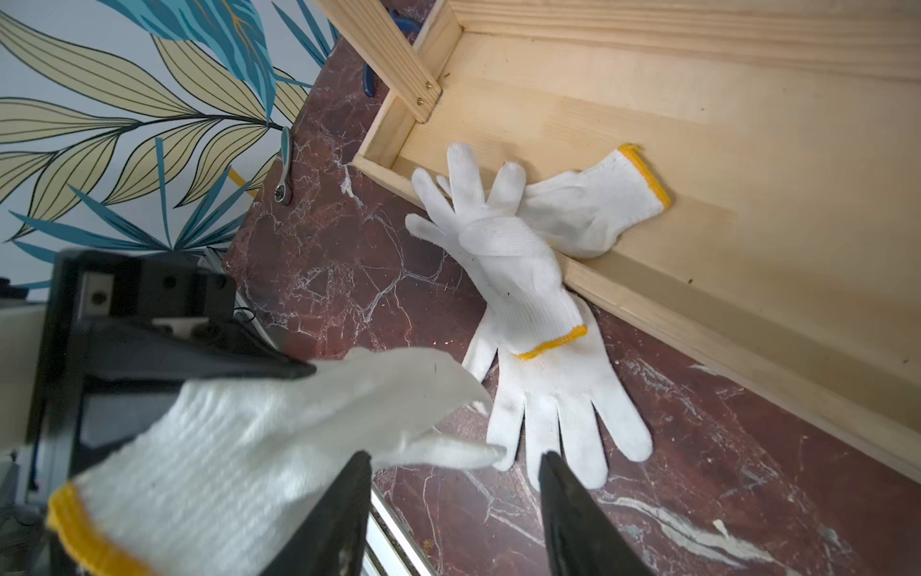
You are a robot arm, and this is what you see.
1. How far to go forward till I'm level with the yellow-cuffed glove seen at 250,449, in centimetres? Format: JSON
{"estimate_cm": 2.2}
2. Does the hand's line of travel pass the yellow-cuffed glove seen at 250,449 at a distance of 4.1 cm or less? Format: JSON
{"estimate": false}
